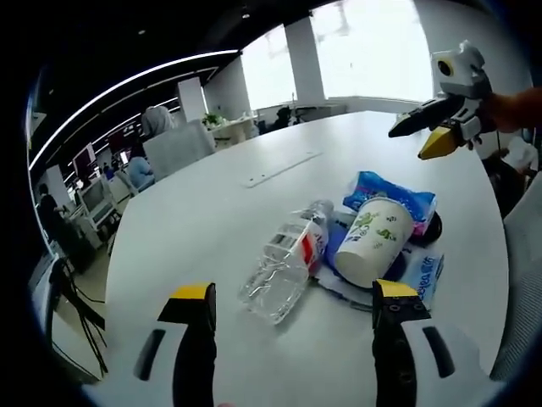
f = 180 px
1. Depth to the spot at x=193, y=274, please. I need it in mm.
Looks like 234 mm.
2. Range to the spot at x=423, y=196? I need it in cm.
Depth: 20.6 cm.
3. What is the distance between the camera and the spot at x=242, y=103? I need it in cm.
It's about 415.9 cm away.
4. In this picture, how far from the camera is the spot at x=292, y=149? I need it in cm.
Somewhere near 65.6 cm.
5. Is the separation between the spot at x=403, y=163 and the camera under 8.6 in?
no
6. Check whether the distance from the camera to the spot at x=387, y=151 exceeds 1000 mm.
no
